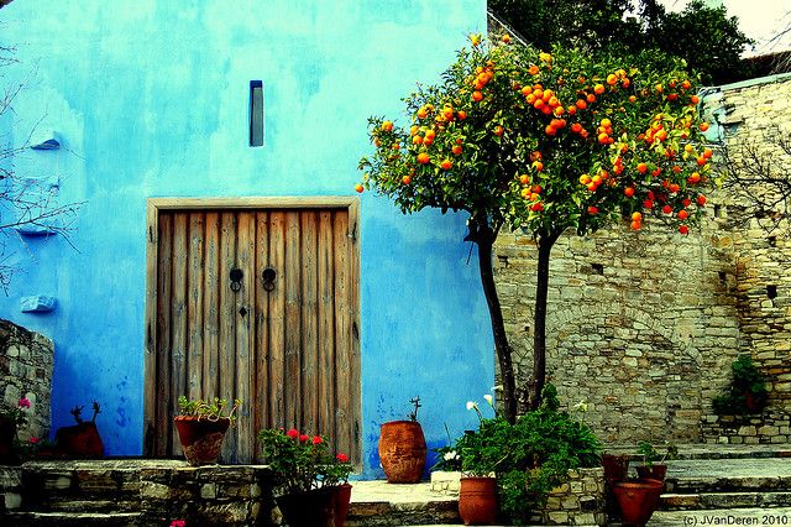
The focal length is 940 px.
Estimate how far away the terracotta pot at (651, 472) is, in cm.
701.6
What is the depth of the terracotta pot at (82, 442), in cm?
704.5
